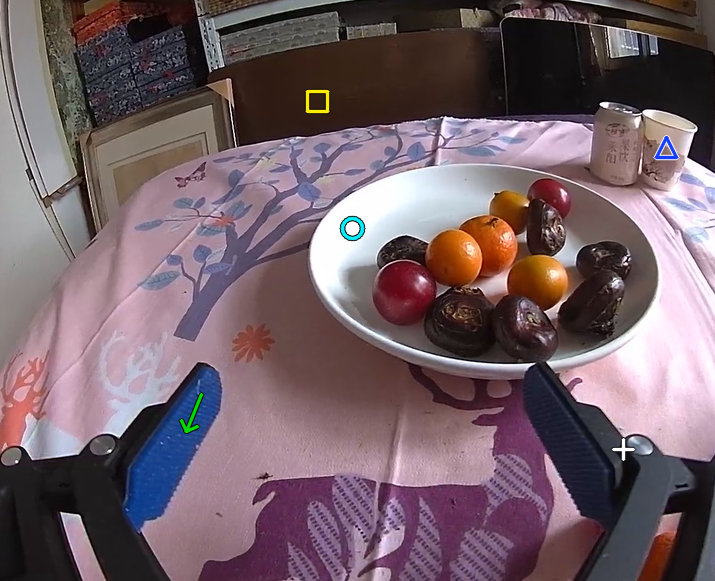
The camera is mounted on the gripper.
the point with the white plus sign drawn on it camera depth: 0.063 m
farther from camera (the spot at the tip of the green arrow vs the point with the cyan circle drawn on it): The point with the cyan circle drawn on it
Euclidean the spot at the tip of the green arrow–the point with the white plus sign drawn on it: 0.108 m
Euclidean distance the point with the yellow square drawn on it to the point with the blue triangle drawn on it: 1.001 m
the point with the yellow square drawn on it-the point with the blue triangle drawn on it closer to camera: The point with the blue triangle drawn on it
